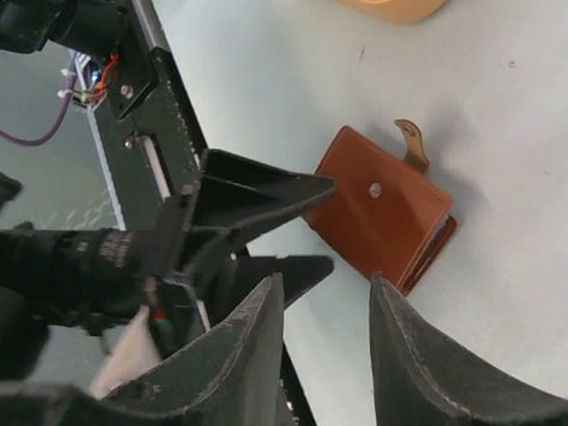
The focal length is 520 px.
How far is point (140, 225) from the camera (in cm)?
52.1
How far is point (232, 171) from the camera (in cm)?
30.9
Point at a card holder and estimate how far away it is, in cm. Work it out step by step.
Location: (380, 208)
Edge pixels: (326, 153), (446, 243)
Size in pixels = √((446 − 326)² + (243 − 153)²) = 150 px
Physical size ≈ 10.4 cm
Distance = focal length × physical size ÷ size in pixels = 520 × 10.4 ÷ 150 = 36.1 cm
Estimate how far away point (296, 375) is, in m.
0.401
